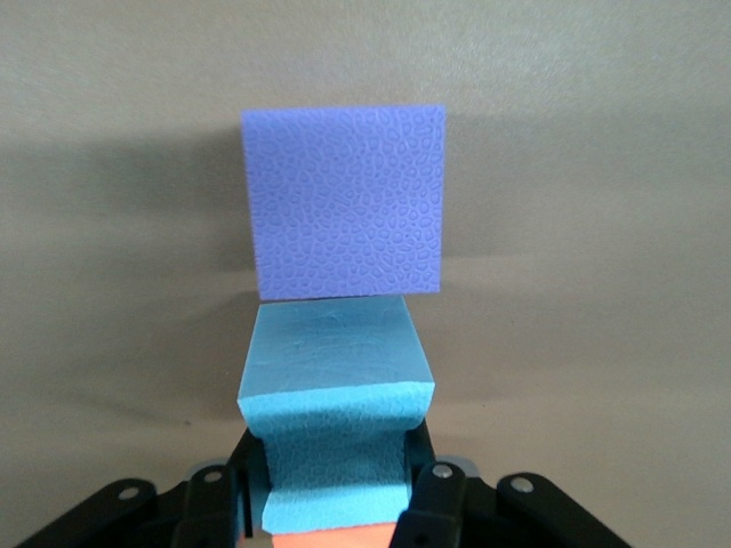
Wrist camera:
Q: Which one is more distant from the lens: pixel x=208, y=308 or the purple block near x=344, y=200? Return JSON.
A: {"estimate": "pixel x=208, y=308"}
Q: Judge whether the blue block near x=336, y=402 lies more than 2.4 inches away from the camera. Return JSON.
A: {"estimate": true}
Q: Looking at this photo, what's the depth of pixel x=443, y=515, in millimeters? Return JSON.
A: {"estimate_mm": 92}
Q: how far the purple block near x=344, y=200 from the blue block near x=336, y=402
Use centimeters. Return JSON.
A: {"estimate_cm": 6.2}
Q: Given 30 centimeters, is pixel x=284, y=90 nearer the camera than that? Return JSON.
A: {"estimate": true}
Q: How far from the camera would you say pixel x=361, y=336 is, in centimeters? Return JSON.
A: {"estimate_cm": 14.9}
